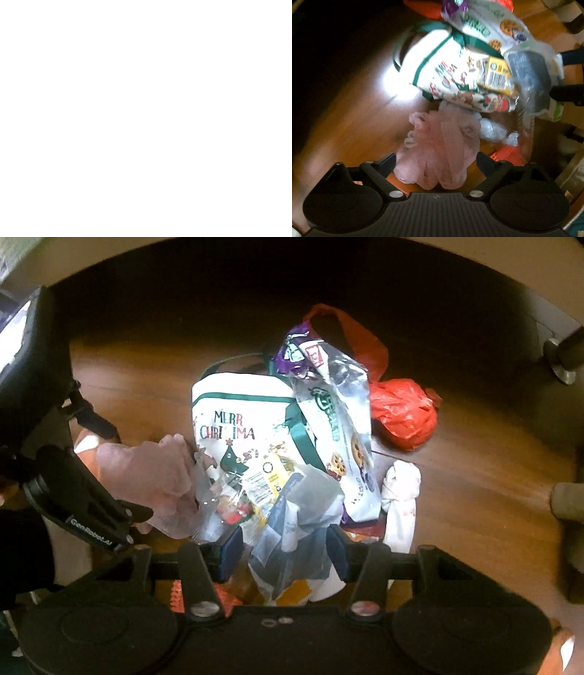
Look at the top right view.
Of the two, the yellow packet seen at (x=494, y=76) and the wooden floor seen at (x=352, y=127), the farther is the wooden floor.
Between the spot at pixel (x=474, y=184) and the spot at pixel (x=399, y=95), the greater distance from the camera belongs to the spot at pixel (x=474, y=184).
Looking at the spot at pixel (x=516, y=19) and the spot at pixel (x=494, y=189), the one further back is the spot at pixel (x=516, y=19).
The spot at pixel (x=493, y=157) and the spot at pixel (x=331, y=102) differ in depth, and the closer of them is the spot at pixel (x=331, y=102).
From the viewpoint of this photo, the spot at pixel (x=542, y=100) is 14.7 centimetres away.
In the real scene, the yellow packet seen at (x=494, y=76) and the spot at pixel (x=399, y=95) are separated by 14.6 centimetres, point to point.
